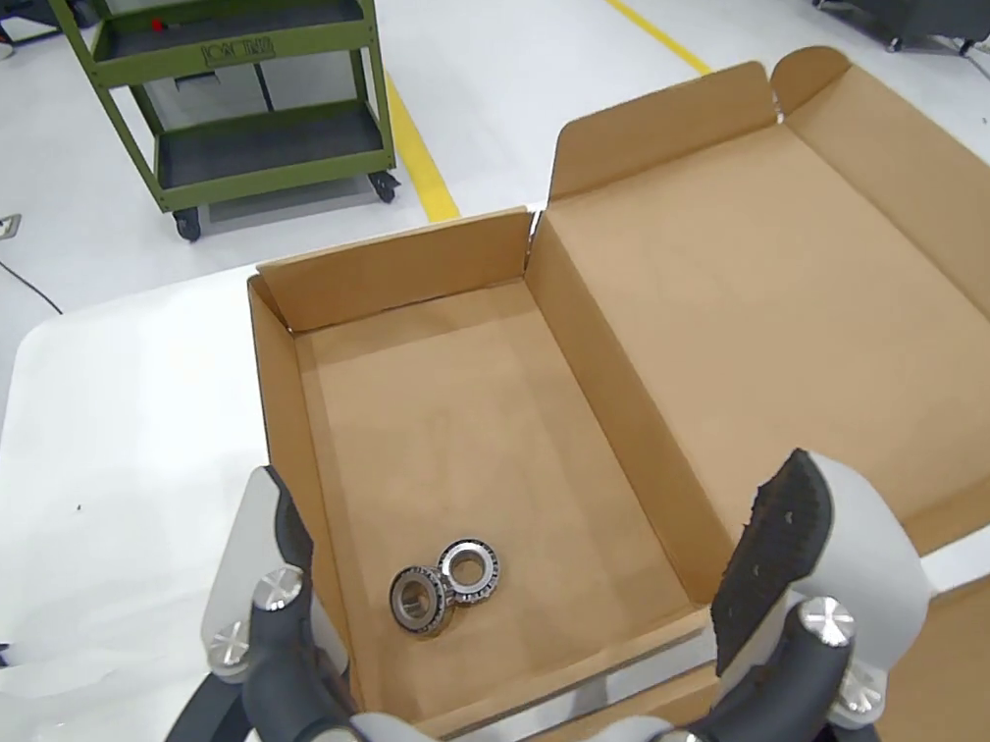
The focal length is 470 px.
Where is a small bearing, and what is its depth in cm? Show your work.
Location: (468, 551)
Edges: (457, 541), (486, 598)
Size in the image = sqrt((486 - 457)^2 + (598 - 541)^2) = 64 px
Actual size ≈ 3.7 cm
Distance = focal length * actual size / size in the image = 470 * 3.7 / 64 = 27.2 cm
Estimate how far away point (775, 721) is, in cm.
6.4
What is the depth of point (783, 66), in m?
0.327
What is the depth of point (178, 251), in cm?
125.5
